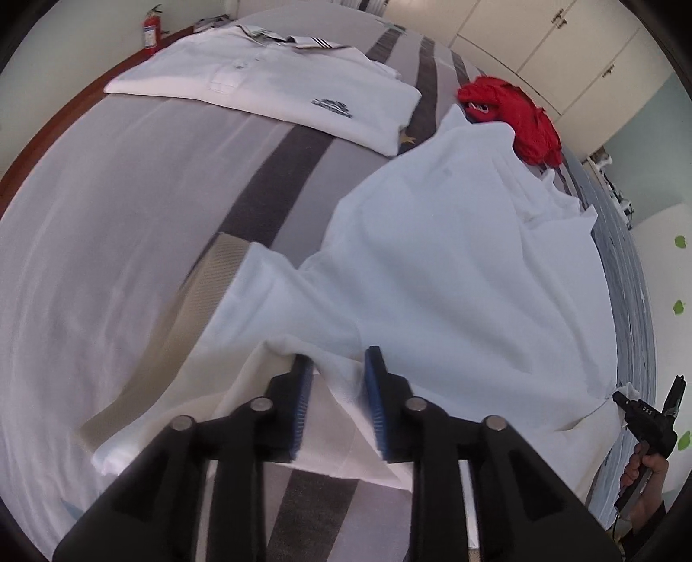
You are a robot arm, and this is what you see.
In terms of distance from the camera, by what margin does the spot at pixel (x=227, y=104) exceed the spot at pixel (x=376, y=298)? [inches] Round it. Answer in JSON.
Answer: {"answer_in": 1}
Let me know the depth of the spot at pixel (x=531, y=413). [inches] Round it. Answer in JSON.
Answer: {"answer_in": 6}
The spot at pixel (x=227, y=381) is how far from the camera? [inches] Round it. Answer in JSON.
Answer: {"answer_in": 5}
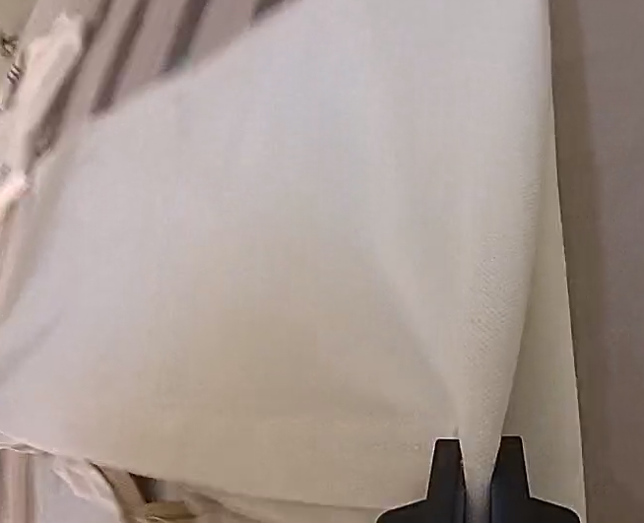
Let me know the depth of the spot at pixel (x=139, y=23). [inches] Round it. Answer in JSON.
Answer: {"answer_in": 18}
The spot at pixel (x=219, y=361) is how far from the camera? [inches] Round it. Answer in JSON.
Answer: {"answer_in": 8}
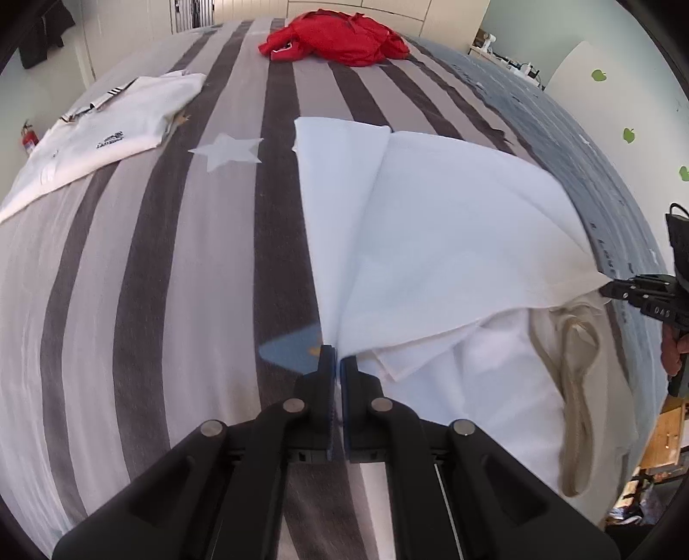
Let me know the depth of the spot at pixel (x=217, y=210). [inches] Round it. Answer in JSON.
Answer: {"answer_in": 7}
The spot at pixel (x=166, y=286) is how far from the camera? [inches] Round it. Answer in JSON.
Answer: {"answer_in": 6}
